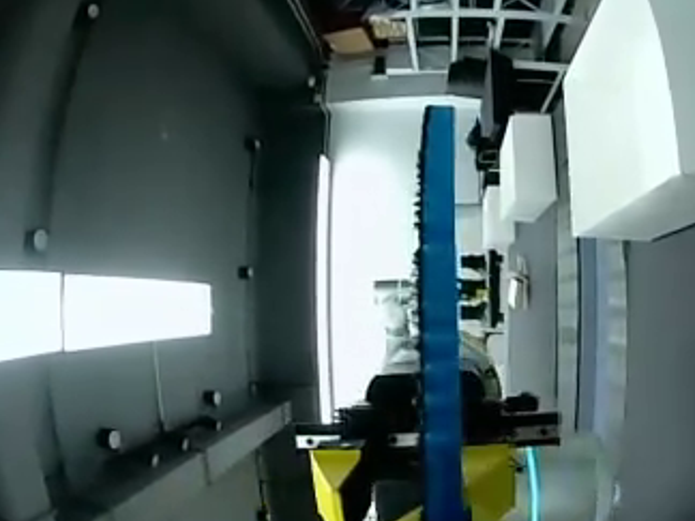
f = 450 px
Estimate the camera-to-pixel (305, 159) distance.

About 5.05m

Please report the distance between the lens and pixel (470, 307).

About 4.18m

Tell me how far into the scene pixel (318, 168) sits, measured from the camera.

About 5.01m

